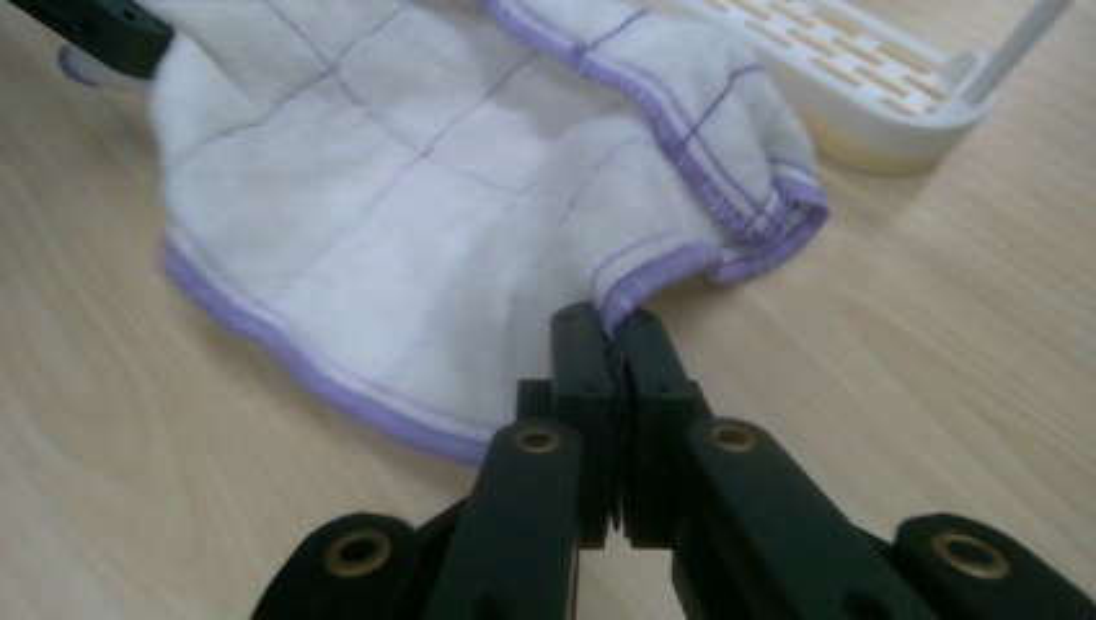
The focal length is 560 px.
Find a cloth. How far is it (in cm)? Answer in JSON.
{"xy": [453, 166], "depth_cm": 19.6}
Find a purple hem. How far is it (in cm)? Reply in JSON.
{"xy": [443, 445], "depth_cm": 14.5}
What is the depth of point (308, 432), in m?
0.163
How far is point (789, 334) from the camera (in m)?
0.181
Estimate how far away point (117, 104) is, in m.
0.219
